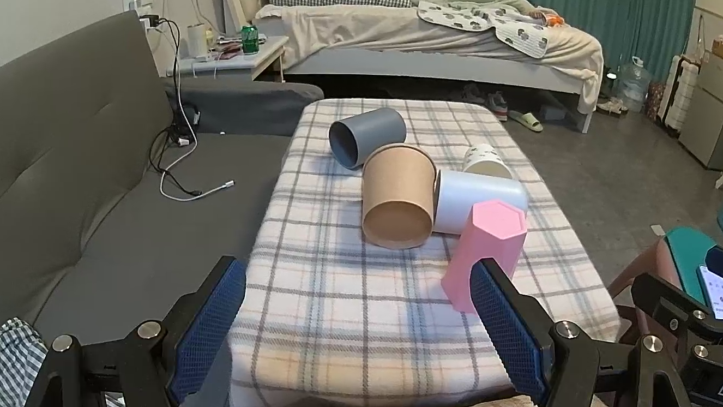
**Sliding the grey cup @ (355, 136) away from the white printed cup @ (482, 159)? Push it left or right, as the camera sees it?**
left

**If the image is revealed gradually from the bottom up, which of the pink hexagonal cup @ (494, 232) or the grey cup @ (355, 136) appears first?**
the pink hexagonal cup

**Drawing a vertical divider line midway between the grey cup @ (355, 136) and the pink hexagonal cup @ (494, 232), which side of it is the pink hexagonal cup @ (494, 232) on, right or left?**
right

**If the items were listed from top to bottom as they appear in the image, would the pink hexagonal cup @ (494, 232) come before the grey cup @ (355, 136)?**
no

**If the pink hexagonal cup @ (494, 232) and the grey cup @ (355, 136) were lined up directly in front of the lens without changing how far each is from it, which would stay fully visible, the pink hexagonal cup @ (494, 232) or the grey cup @ (355, 136)?**
the pink hexagonal cup

**Using a depth slice that isolates whichever of the pink hexagonal cup @ (494, 232) and the grey cup @ (355, 136) is nearer, would the slice contain the grey cup @ (355, 136)?**
no

